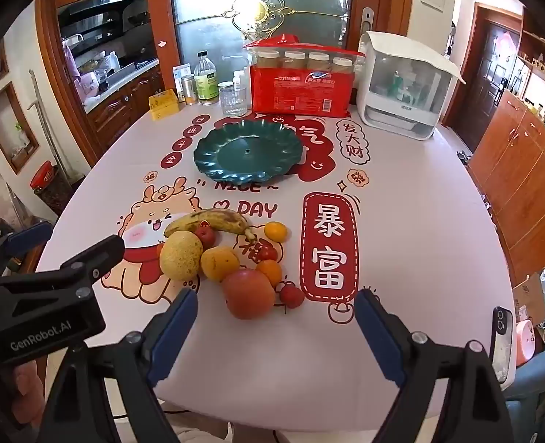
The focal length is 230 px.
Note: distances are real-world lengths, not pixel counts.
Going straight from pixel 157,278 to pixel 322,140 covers 480 millimetres.
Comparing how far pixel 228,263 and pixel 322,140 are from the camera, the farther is pixel 322,140.
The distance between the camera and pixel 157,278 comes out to 316 millimetres.
